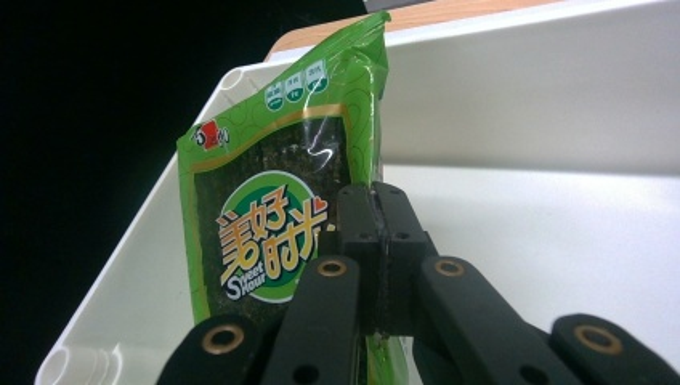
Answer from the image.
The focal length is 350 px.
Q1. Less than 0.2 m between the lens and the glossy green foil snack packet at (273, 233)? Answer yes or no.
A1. yes

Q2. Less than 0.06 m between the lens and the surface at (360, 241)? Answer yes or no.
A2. no

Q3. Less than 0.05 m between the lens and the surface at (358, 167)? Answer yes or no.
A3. no

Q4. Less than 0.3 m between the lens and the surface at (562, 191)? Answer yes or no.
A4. yes

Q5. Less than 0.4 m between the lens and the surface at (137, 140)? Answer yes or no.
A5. no

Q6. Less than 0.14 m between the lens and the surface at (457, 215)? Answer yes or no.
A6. no

